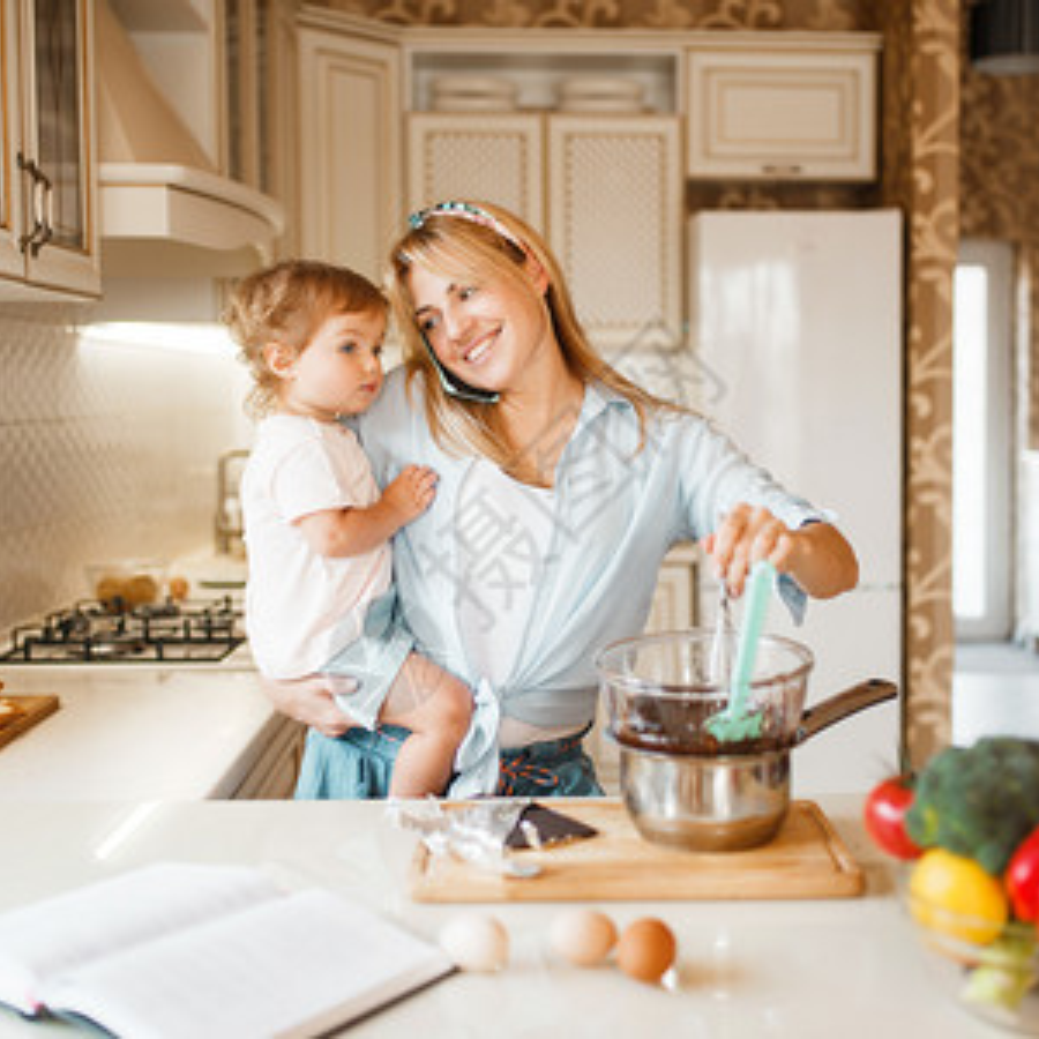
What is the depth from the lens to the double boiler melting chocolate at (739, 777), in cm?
115.5
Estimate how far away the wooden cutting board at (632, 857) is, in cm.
112.9
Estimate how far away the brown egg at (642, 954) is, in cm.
94.9
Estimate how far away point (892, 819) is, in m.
0.917
